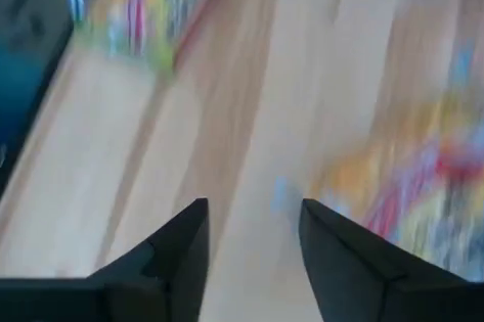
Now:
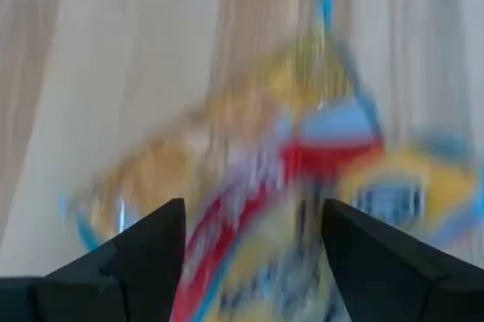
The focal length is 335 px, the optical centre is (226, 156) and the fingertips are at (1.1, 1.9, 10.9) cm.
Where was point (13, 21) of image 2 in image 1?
[238, 71]
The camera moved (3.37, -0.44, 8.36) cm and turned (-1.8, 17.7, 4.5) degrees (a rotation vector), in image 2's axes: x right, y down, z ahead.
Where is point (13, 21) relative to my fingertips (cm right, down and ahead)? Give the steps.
Same point in image 1: (238, 71)
Lens distortion: small
Without the rotation = (238, 71) rotated by (1.8, -17.7, -4.5) degrees = (124, 59)
Shift in x = 124 - 13 = 111 px
Pixels from centre = 124 - 226 = -102 px
Depth = (focal length * move right - pixels from centre * move ahead) / shift = (335 * 3.37 - (-102) * 8.36) / 111 = (1128.95 - (-852.72)) / 111 = 1981.67 / 111 = 17.9 cm
Right of the camera: about -11.6 cm
Down from the camera: about -7.3 cm
From the fingertips = (right, down, depth) - fingertips = (-11.6, -7.3, 17.9) - (1.1, 1.9, 10.9) = (-12.7, -9.2, 7.0) cm
Would the fingertips close on that exact spot? no
